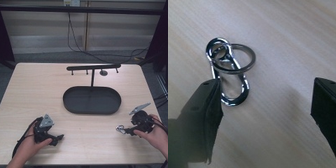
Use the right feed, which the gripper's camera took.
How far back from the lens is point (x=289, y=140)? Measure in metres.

About 0.127 metres.

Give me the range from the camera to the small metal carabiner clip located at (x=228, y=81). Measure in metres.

About 0.131 metres.

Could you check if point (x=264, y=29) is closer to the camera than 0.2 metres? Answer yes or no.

Yes.

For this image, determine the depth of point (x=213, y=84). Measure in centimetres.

About 8.9 centimetres.

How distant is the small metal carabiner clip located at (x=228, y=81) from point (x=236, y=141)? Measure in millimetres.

About 43 millimetres.

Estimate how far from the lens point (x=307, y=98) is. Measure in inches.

About 5.1 inches.

